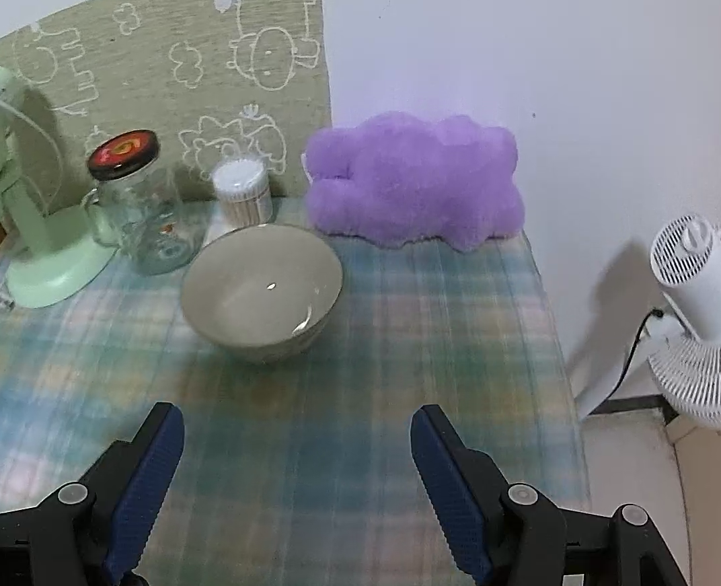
How far does pixel (485, 563) lie from the point of view of this shot? Report lengths in millimeters. Number only.
64

What's the straight distance from pixel (184, 204) over to pixel (404, 132)? Report lengths in millimeters. Number only.
283

How far is it from pixel (450, 408) over to pixel (279, 30)? Report lengths in millimeters. Number only.
375

I'd like the distance from the camera to pixel (590, 150). Report lengths in millimeters. Number only.
434

Depth-wise, which is further back, pixel (404, 132) or pixel (184, 204)?
pixel (184, 204)

